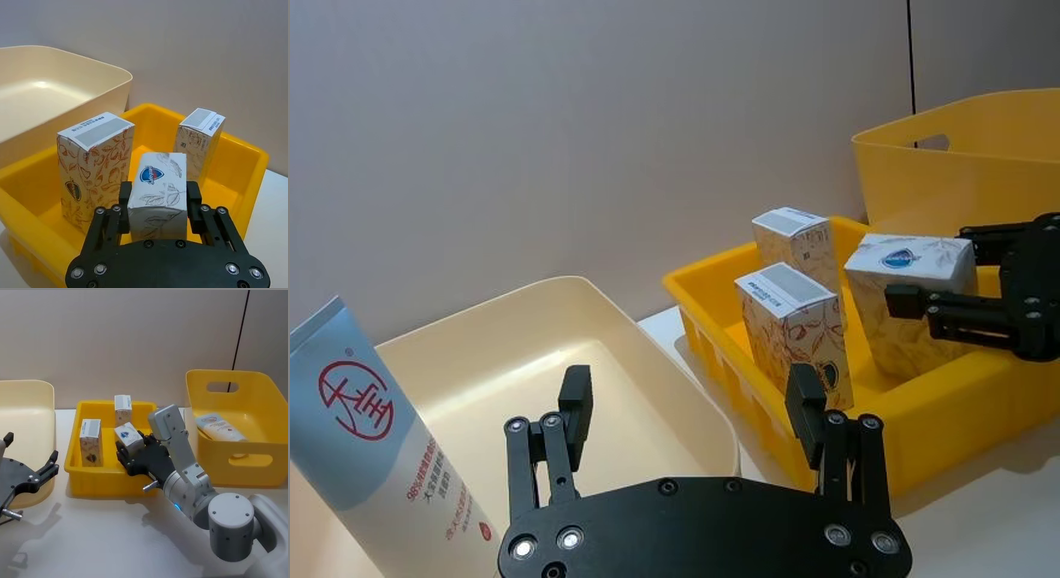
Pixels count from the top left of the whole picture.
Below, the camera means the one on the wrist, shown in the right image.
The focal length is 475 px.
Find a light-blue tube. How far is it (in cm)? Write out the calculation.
Pixel: (386, 469)
Edge pixels: (322, 499), (427, 428)
Size in the image = sqrt((427 - 322)**2 + (499 - 428)**2) = 127 px
Physical size ~ 5.3 cm
Depth = focal length * physical size / size in the image = 475 * 5.3 / 127 = 19.8 cm
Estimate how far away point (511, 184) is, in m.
0.432
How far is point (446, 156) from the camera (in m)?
0.404
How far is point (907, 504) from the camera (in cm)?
24.6
